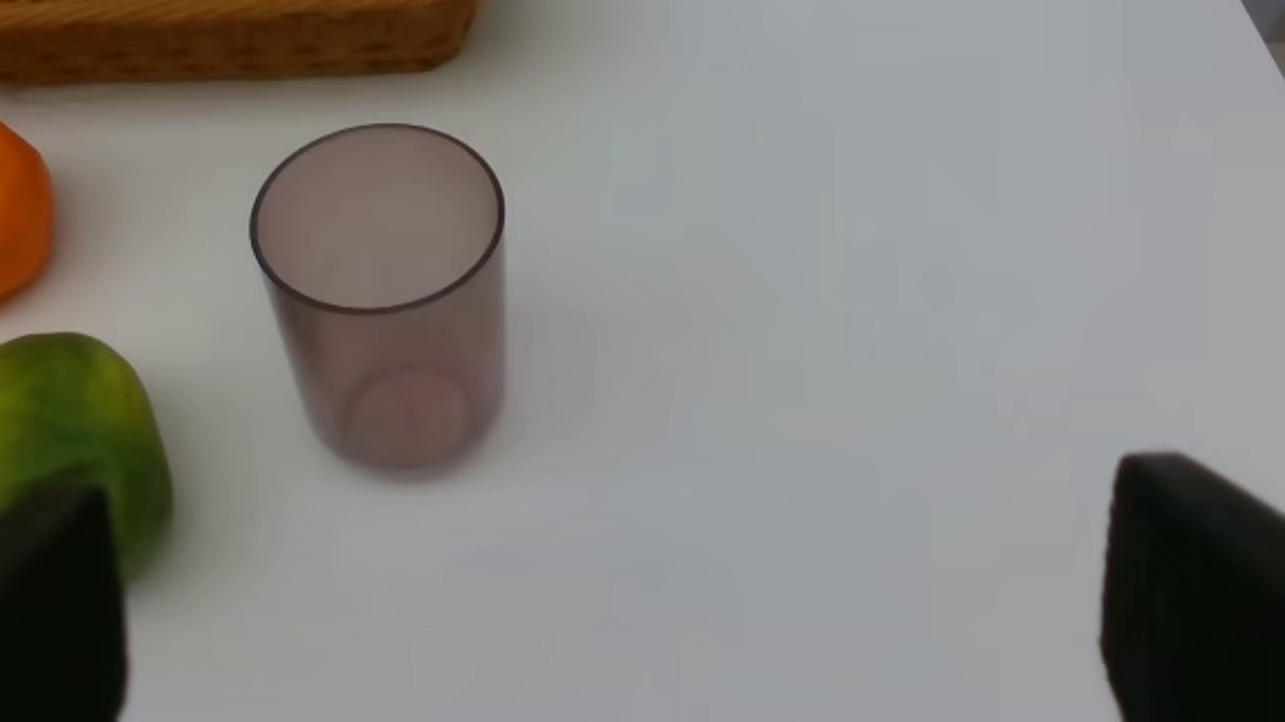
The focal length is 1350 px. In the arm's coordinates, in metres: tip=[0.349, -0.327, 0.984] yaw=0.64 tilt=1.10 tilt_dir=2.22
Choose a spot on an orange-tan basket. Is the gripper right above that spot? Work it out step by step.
Orange-tan basket: at (187, 39)
Spot straight below the gripper: below the picture
Error right in the picture ≈ -0.150 m
Error up in the picture ≈ 0.325 m
Picture right, in the arm's axes = (cos(yaw), sin(yaw)) = (cos(0.64), sin(0.64)) = (0.802, 0.597)
Picture up, in the arm's axes = (-sin(yaw), cos(yaw)) = (-0.597, 0.802)
Move = error right * picture right + error up * picture up = -0.150 * (0.802, 0.597) + 0.325 * (-0.597, 0.802) = (-0.314, 0.171) m
New position = tip + move = (0.349, -0.327) + (-0.314, 0.171) = (0.035, -0.156) m
Length of the move = sqrt((-0.314)^2 + 0.171^2) = 0.358 m
Lined up (within 0.02 m)? 0.358 >= 0.02, so no
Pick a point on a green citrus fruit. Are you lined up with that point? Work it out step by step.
Green citrus fruit: at (52, 431)
Spot straight below the gripper: below the picture
Error right in the picture ≈ -0.146 m
Error up in the picture ≈ 0.137 m
Picture right, in the arm's axes = (cos(yaw), sin(yaw)) = (cos(0.64), sin(0.64)) = (0.802, 0.597)
Picture up, in the arm's axes = (-sin(yaw), cos(yaw)) = (-0.597, 0.802)
Move = error right * picture right + error up * picture up = -0.146 * (0.802, 0.597) + 0.137 * (-0.597, 0.802) = (-0.199, 0.023) m
New position = tip + move = (0.349, -0.327) + (-0.199, 0.023) = (0.150, -0.304) m
Length of the move = sqrt((-0.199)^2 + 0.023^2) = 0.200 m
Lined up (within 0.02 m)? 0.200 >= 0.02, so no
